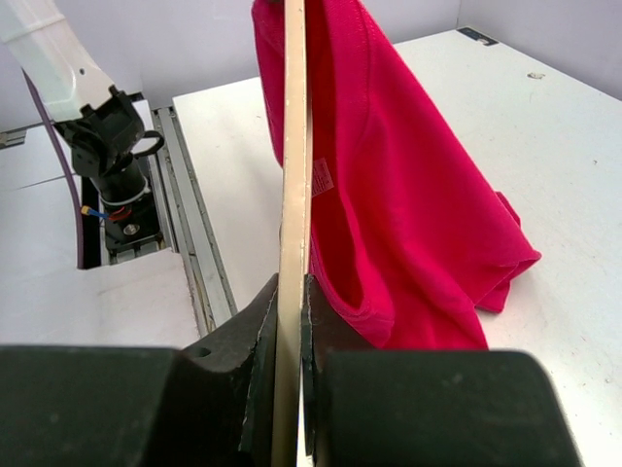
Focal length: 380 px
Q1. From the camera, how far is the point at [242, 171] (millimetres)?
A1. 577 millimetres.

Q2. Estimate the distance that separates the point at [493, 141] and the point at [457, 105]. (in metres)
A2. 0.117 metres.

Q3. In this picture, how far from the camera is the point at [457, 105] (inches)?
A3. 26.1 inches.

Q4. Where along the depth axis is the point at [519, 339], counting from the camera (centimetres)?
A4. 36.5 centimetres.

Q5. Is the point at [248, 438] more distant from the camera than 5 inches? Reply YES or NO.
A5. NO.

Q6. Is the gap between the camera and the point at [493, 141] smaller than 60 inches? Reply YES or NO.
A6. YES.

